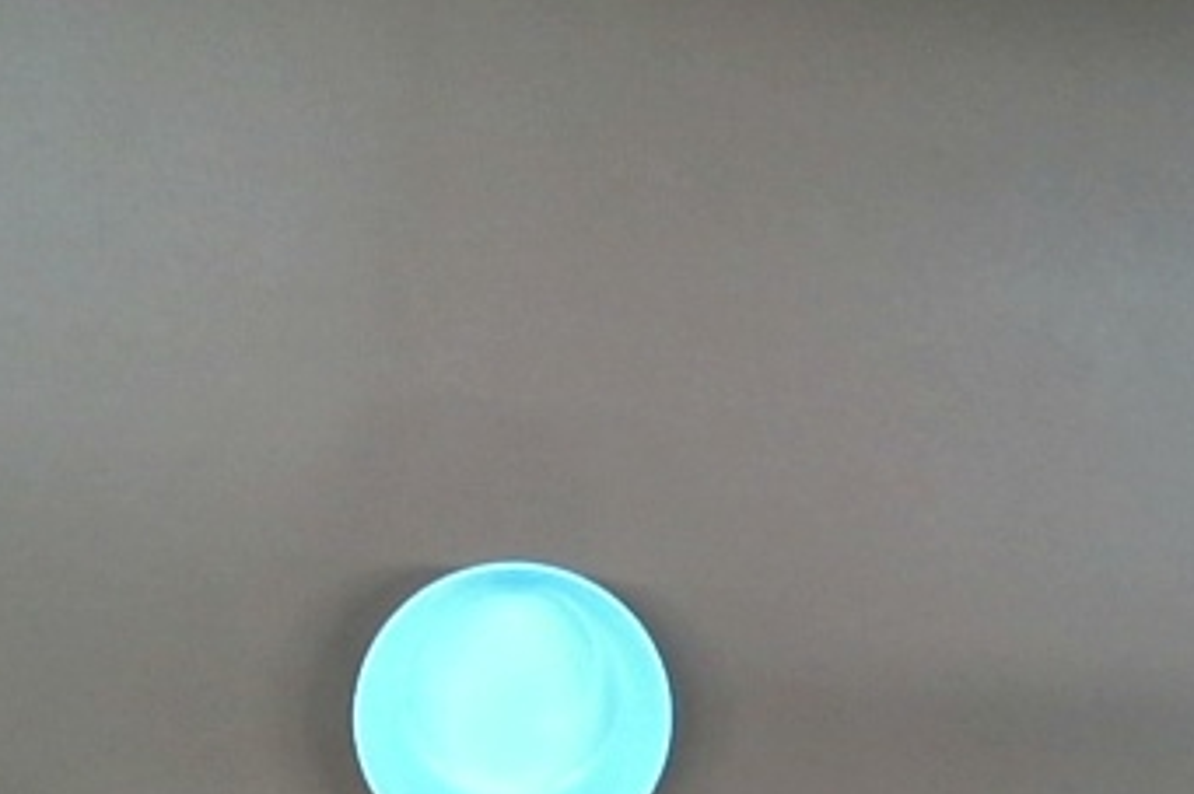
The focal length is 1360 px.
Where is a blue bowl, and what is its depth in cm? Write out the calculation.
Location: (512, 722)
Edge pixels: (351, 718), (674, 718)
Apparent span = 674 − 351 = 323 px
Real span ≈ 12.4 cm
Depth = focal length × real span / apparent span = 1360 × 12.4 / 323 = 52.2 cm
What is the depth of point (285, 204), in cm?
52.1
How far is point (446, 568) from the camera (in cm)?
54.6
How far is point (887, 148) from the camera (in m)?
0.538
